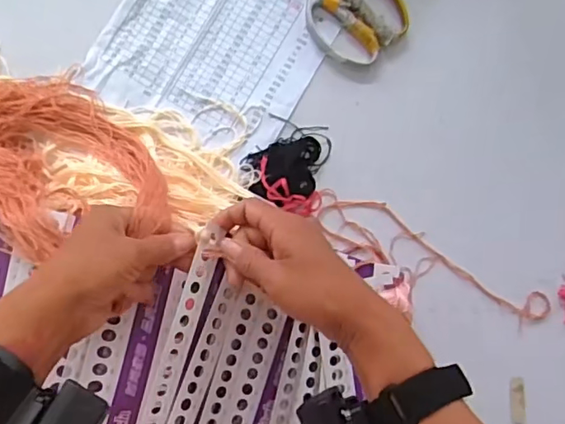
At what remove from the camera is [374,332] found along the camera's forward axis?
369 millimetres

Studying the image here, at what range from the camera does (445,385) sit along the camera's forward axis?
0.36 meters

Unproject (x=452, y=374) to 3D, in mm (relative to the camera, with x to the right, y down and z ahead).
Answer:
(112, 107, 367)

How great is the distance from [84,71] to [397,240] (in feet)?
1.18

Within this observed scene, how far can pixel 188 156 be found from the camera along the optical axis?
0.54m

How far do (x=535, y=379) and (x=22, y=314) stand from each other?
0.51 m

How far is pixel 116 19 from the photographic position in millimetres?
544

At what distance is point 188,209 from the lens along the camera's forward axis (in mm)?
520

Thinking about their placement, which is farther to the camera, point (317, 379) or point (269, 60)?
point (269, 60)

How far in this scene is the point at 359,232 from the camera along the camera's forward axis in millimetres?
565

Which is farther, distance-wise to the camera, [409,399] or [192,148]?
[192,148]

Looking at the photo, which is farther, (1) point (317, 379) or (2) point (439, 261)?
(2) point (439, 261)

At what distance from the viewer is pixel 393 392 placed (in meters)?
0.35

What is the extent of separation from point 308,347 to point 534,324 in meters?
0.26

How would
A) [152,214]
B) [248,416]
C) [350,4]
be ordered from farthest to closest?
[350,4] > [248,416] > [152,214]

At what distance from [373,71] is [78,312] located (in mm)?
388

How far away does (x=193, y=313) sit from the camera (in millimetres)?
428

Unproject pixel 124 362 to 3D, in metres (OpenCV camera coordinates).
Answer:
(-0.128, 0.123, 0.436)

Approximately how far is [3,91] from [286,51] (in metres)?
0.28

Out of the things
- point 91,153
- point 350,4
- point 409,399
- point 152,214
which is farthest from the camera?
point 350,4

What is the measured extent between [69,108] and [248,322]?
0.27 meters

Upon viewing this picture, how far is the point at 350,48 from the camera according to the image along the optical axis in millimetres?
573

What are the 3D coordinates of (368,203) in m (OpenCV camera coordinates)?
(0.089, -0.009, 0.574)
